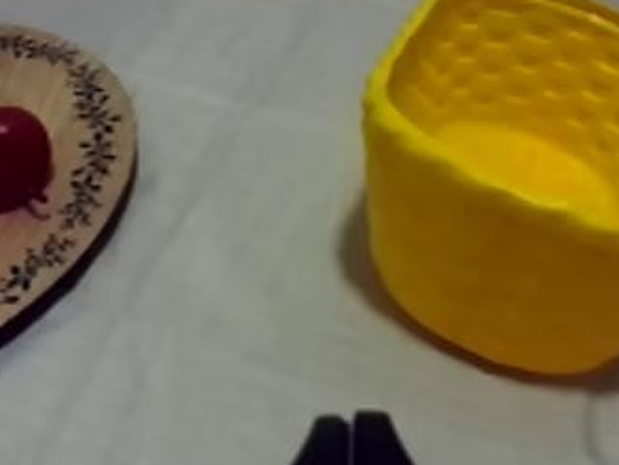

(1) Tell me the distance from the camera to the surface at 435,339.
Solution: 0.337 m
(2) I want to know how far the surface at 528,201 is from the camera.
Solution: 0.250 m
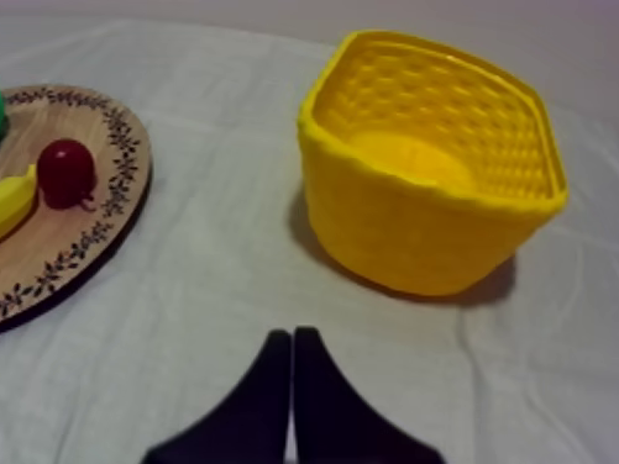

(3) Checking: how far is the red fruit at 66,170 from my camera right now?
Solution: 0.322 m
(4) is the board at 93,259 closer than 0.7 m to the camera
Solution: Yes
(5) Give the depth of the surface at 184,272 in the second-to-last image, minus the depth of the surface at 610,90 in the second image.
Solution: -0.243 m
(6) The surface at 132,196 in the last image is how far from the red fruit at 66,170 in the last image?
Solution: 0.056 m
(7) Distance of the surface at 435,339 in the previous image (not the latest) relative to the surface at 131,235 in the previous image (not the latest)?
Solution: 0.160 m
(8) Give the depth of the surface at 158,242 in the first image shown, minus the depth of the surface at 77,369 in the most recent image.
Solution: 0.099 m
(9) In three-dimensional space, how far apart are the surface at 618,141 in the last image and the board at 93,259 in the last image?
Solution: 0.668 m
